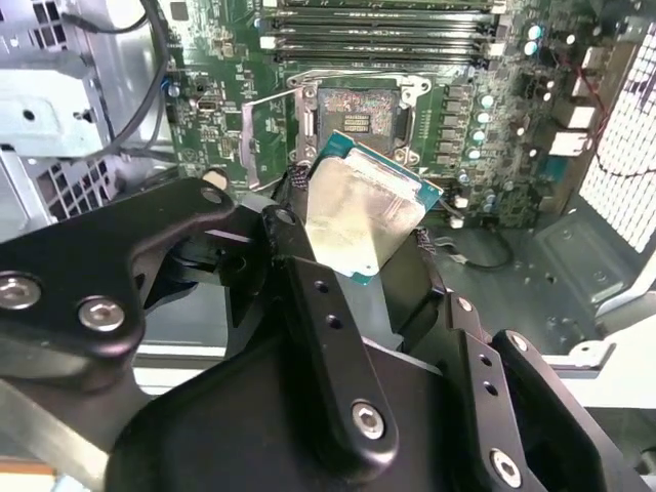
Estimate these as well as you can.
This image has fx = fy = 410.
### am i right that the surface at 459,470 is further from camera than the cpu cover at 272,138
Write 1 for yes and 0 for no.
0

### am i right that the surface at 14,196 is further from camera than the surface at 481,387
Write 1 for yes and 0 for no.
1

### am i right that the surface at 570,241 is further from camera than the surface at 208,174
Write 1 for yes and 0 for no.
0

### am i right that the surface at 566,461 is further from camera than the surface at 275,218
Write 1 for yes and 0 for no.
0

### Report the point-to-point distance between the surface at 481,387 and the cpu cover at 272,138. (in centimetres) Number only.
26.8

